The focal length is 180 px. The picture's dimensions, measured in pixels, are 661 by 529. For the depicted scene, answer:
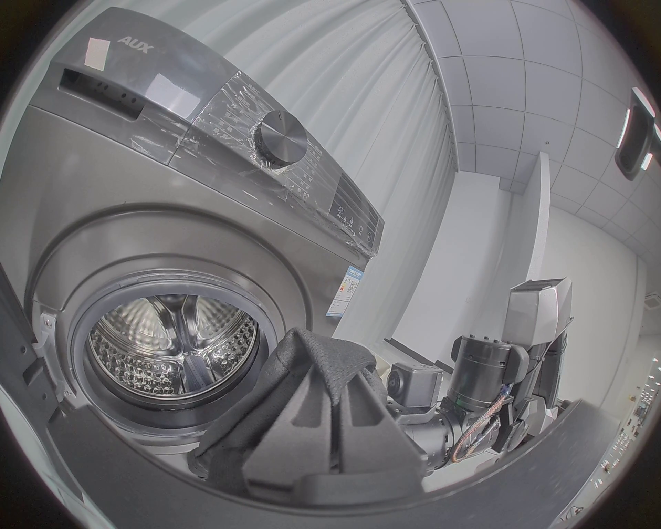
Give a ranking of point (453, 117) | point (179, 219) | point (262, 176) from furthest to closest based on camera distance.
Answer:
point (453, 117)
point (262, 176)
point (179, 219)

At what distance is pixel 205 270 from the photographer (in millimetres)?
174

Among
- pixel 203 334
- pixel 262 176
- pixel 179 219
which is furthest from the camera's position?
pixel 203 334

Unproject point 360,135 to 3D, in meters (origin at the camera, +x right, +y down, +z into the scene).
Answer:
(0.156, -0.665, 0.798)

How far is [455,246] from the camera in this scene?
215.1 cm

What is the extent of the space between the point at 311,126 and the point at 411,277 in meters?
1.888

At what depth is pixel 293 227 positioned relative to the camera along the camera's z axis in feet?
0.733

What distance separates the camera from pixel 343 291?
361 millimetres

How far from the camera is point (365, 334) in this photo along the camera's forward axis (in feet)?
5.604

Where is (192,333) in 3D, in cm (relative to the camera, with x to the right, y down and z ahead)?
(-41.3, 20.8, 43.4)

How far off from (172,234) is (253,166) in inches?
4.11

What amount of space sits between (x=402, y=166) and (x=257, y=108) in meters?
1.289

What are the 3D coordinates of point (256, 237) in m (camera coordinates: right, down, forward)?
(-0.085, -0.031, 0.198)

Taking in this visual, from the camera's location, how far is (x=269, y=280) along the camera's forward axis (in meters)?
0.238

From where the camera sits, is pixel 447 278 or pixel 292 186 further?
pixel 447 278

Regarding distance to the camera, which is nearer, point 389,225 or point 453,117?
point 389,225

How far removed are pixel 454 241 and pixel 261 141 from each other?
2.708m

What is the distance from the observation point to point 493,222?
1926mm

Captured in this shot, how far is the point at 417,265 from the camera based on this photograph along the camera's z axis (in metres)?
2.046

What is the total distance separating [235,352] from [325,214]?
509 millimetres

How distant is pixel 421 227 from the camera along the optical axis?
1.763 m

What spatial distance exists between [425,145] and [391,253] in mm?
1055

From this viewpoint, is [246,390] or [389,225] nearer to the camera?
[246,390]
